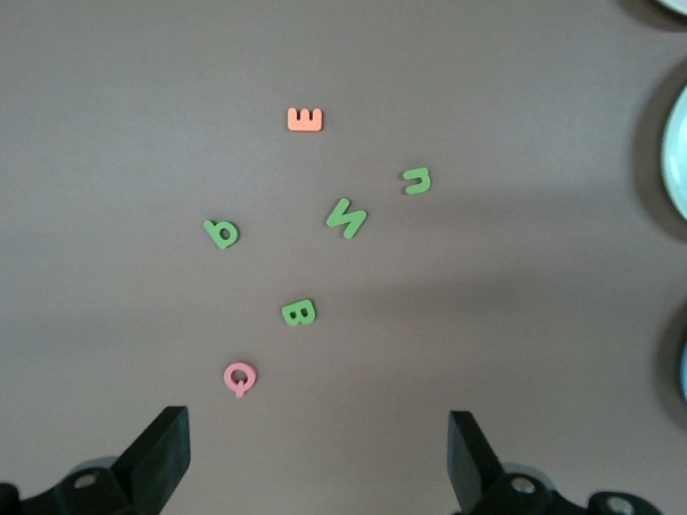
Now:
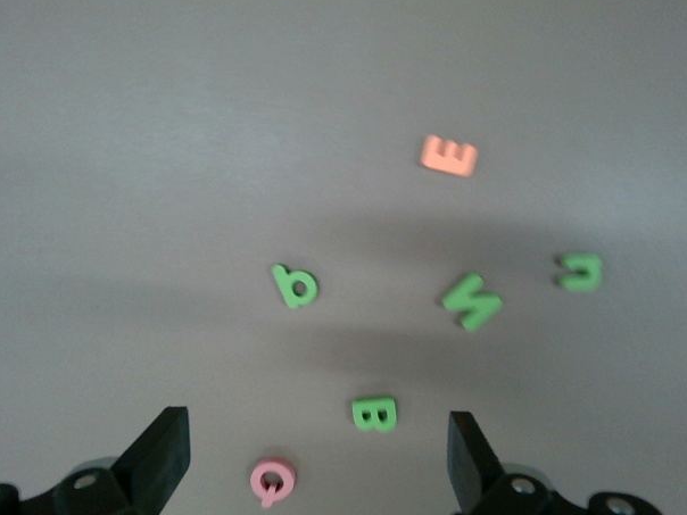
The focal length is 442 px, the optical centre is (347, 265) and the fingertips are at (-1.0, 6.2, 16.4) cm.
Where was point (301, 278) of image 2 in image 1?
[225, 226]
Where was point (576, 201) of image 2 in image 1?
[402, 132]
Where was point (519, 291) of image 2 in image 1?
[377, 203]
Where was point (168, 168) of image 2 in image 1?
[116, 169]
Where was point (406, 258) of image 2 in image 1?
[294, 197]
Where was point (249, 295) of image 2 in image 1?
[192, 246]
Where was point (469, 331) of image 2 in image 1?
[348, 238]
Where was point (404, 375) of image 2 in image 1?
[313, 281]
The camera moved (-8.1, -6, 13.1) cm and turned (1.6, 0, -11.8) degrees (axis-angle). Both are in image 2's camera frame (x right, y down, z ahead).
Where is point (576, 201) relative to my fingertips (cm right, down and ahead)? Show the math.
Match in image 1: (402, 132)
Lens distortion: small
With the camera's turn undone = (402, 132) rotated by (-1.6, 0, 11.8) degrees = (426, 159)
Shift in x = 426 − 576 = -150 px
Pixels from centre = 426 − 347 = 79 px
Depth = (focal length × move right − pixels from centre × move ahead) ÷ shift = (442 × (-8.1) − 79 × 13.1) ÷ (-150) = (-3580.2 − 1034.9) ÷ (-150) = -4615.1 ÷ (-150) = 30.8 cm
Right of the camera = (x − centre x) × depth ÷ focal length = (576 − 347) × 30.8 ÷ 442 = 16.0 cm
Down from the camera = (y − centre y) × depth ÷ focal length = (201 − 265) × 30.8 ÷ 442 = -4.5 cm
From the fingertips = (right, down, depth) − fingertips = (16.0, -4.5, 30.8) − (-1.0, 6.2, 16.4) = (17.0, -10.7, 14.4) cm
Is that point where the fingertips would close? no
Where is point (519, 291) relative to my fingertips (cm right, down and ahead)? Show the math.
Match in image 1: (377, 203)
Lens distortion: small
With the camera's turn undone = (377, 203) rotated by (-1.6, 0, 11.8) degrees = (388, 223)
Shift in x = 388 − 519 = -131 px
Pixels from centre = 388 − 347 = 41 px
Depth = (focal length × move right − pixels from centre × move ahead) ÷ shift = (442 × (-8.1) − 41 × 13.1) ÷ (-131) = (-3580.2 − 537.1) ÷ (-131) = -4117.3 ÷ (-131) = 31.4 cm
Right of the camera = (x − centre x) × depth ÷ focal length = (519 − 347) × 31.4 ÷ 442 = 12.2 cm
Down from the camera = (y − centre y) × depth ÷ focal length = (291 − 265) × 31.4 ÷ 442 = 1.8 cm
From the fingertips = (right, down, depth) − fingertips = (12.2, 1.8, 31.4) − (-1.0, 6.2, 16.4) = (13.2, -4.4, 15.0) cm
Is that point where the fingertips would close? no
